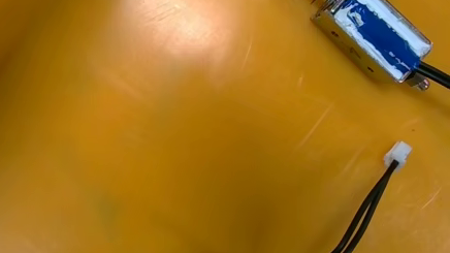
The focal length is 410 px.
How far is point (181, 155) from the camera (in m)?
0.13
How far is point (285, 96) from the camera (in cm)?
12.7
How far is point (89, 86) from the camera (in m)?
0.13
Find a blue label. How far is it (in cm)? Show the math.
Position in the image: (373, 30)
Edges: (346, 0), (414, 69)
Span in pixels = √((414 - 346)² + (69 - 0)²) = 97 px
Physical span ≈ 2.7 cm
Depth = focal length × physical span / span in pixels = 410 × 2.7 / 97 = 11.4 cm
